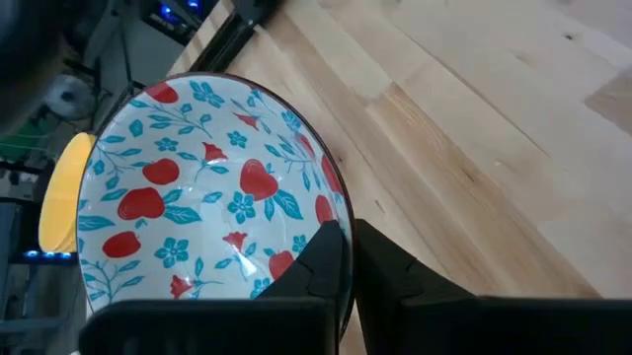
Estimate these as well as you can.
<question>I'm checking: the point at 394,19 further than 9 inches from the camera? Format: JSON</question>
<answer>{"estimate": true}</answer>
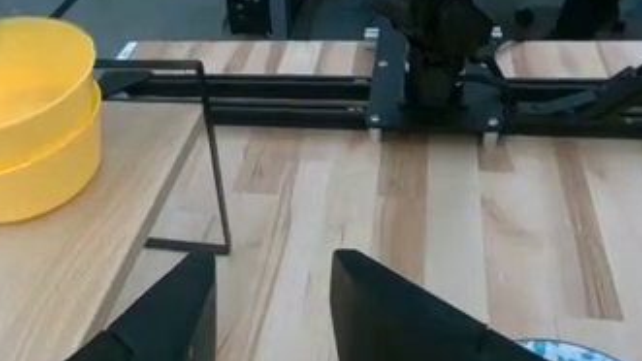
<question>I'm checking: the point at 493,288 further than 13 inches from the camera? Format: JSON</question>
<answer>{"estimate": true}</answer>
